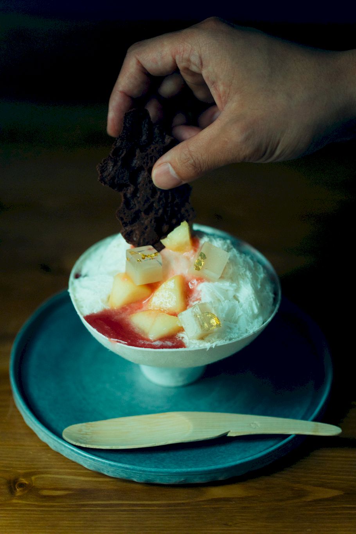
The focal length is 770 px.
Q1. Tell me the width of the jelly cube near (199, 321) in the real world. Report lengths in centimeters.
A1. Maybe 2.2 cm.

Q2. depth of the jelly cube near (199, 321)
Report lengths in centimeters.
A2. Somewhere near 49.2 cm.

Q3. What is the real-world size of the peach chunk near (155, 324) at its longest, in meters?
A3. I make the peach chunk near (155, 324) about 0.035 m.

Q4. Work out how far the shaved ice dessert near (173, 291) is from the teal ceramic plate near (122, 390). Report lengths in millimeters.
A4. Around 93 mm.

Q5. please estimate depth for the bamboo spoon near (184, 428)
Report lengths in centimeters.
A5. 50.9 cm, roughly.

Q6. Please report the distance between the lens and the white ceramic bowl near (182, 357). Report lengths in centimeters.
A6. It's about 49.6 cm away.

